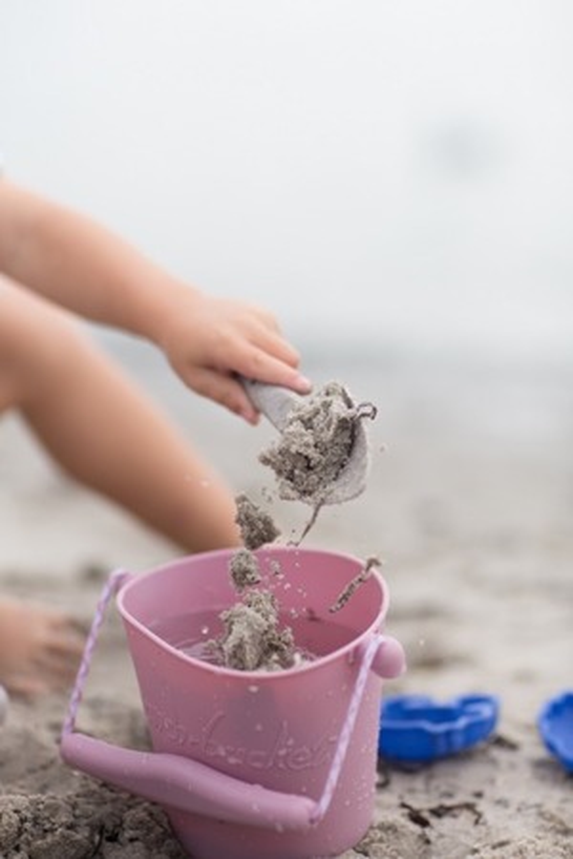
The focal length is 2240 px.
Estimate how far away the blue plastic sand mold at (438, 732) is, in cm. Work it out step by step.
Edge pixels: (379, 729), (496, 727)
Actual size ≈ 7.5 cm
Size in pixels = √((496 − 379)² + (729 − 727)²) = 117 px
Depth = focal length × actual size ÷ size in pixels = 2240 × 7.5 ÷ 117 = 143.6 cm
